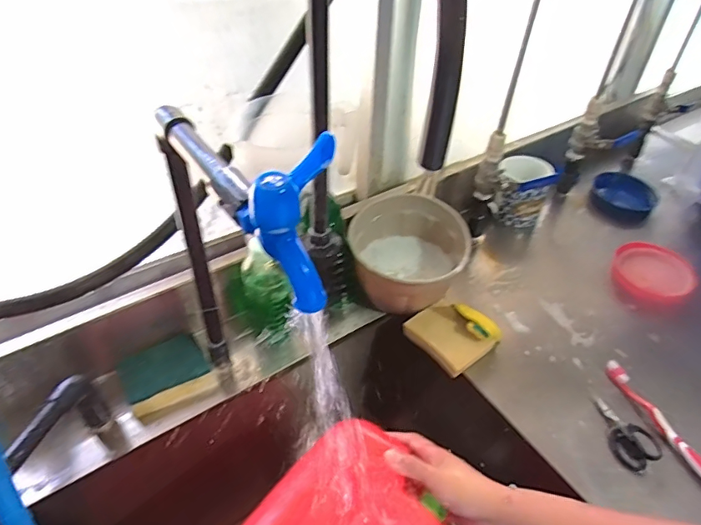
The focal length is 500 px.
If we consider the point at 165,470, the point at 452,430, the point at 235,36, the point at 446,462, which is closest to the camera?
the point at 446,462

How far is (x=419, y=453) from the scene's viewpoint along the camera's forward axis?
542 mm

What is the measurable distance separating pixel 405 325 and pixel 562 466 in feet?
0.84

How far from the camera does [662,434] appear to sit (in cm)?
60.4

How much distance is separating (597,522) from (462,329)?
11.40 inches

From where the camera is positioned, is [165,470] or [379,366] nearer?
[165,470]

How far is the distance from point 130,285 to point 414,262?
42.4cm

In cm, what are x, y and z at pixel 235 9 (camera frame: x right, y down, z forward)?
(-13.9, -31.0, 60.7)

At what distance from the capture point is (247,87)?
68.4 cm

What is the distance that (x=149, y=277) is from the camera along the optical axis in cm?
76.5

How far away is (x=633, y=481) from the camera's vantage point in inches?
22.50

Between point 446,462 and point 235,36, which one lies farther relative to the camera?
point 235,36

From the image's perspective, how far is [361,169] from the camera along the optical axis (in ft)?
2.79

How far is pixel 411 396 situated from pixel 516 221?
39.2cm

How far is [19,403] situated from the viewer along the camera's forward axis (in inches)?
23.66

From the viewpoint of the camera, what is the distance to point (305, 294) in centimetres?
31.0

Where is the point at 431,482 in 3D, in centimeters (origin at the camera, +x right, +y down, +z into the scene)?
(8.1, 21.8, 49.5)

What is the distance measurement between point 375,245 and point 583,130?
437 mm

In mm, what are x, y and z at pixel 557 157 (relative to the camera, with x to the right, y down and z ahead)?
(419, -214, 979)

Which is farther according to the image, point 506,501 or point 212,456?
point 212,456

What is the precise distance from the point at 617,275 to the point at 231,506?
75.9 centimetres

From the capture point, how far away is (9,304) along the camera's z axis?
2.029 ft

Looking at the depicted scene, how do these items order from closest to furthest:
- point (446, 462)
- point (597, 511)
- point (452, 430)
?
point (597, 511)
point (446, 462)
point (452, 430)
